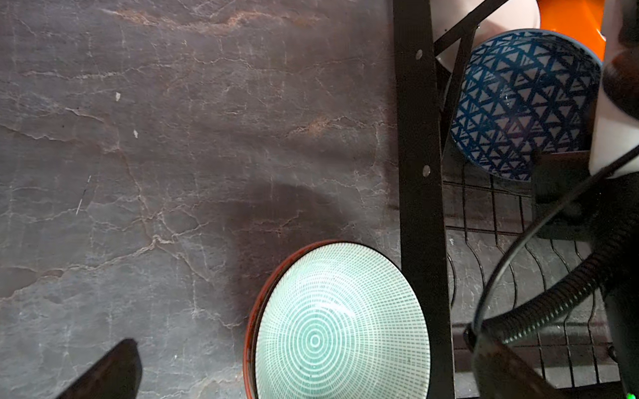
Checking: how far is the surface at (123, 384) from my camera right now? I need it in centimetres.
9.0 centimetres

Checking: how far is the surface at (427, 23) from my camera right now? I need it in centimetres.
26.8 centimetres

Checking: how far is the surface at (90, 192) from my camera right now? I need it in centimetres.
22.0 centimetres

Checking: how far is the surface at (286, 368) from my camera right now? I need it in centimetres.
22.2 centimetres

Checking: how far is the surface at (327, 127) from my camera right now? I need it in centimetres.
29.7 centimetres

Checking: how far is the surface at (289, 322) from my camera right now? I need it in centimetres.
22.9 centimetres

